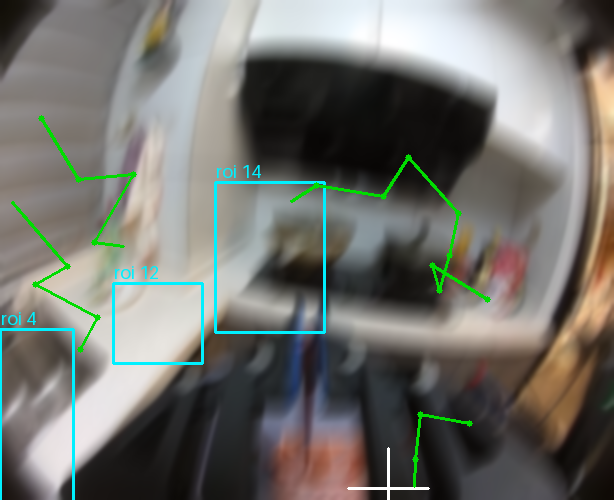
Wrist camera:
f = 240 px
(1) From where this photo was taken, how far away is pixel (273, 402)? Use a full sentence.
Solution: The estimated depth of pixel (273, 402) from the camera is 6.6 centimetres.
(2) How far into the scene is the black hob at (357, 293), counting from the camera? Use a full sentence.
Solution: Looking through the camera, the black hob at (357, 293) is about 80.5 centimetres away.
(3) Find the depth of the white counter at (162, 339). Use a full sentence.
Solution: From where the picture was taken, the white counter at (162, 339) is about 43.3 centimetres away.
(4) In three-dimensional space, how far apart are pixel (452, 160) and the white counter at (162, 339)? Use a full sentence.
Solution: Going straight from pixel (452, 160) to the white counter at (162, 339) covers 112.7 centimetres.
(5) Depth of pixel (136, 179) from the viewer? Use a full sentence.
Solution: The camera sees pixel (136, 179) at a depth of 54.1 centimetres.
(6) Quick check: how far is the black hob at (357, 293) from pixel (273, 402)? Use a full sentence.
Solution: Measured in 3D, the distance from the black hob at (357, 293) to pixel (273, 402) is 76.8 centimetres.
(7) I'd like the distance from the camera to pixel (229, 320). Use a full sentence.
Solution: Along the camera's viewing axis, pixel (229, 320) is 67.0 centimetres out.
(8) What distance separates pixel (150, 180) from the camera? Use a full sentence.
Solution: In this image, the depth of pixel (150, 180) is roughly 56.5 centimetres.
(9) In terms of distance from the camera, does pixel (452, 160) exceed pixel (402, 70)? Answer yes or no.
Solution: Yes
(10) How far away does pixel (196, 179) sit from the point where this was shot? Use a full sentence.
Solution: The camera's distance to pixel (196, 179) comes out to 62.6 centimetres.
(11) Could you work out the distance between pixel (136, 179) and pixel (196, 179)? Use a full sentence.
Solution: The real-world distance between pixel (136, 179) and pixel (196, 179) is approximately 19.7 centimetres.
